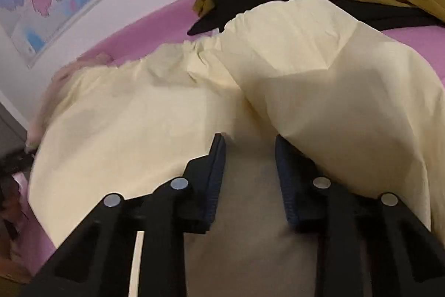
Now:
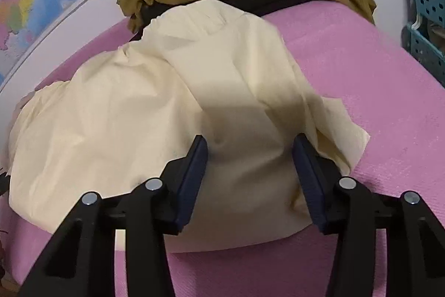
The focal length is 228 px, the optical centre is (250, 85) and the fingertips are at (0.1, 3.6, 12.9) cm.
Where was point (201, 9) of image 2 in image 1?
[308, 10]
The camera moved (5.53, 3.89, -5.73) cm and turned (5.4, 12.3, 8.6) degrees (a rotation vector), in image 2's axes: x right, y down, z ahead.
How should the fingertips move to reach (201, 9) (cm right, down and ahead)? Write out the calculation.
In image 1: (308, 10)
Lens distortion: too large to triangulate
Depth: about 23.3 cm
Right of the camera: about -5.3 cm
Down from the camera: about -8.2 cm
Offset = (right, down, depth) - fingertips = (-5.3, -8.2, 23.3) - (0.1, 3.6, 12.9) = (-5.4, -11.8, 10.4) cm
Is that point where the fingertips would close? no
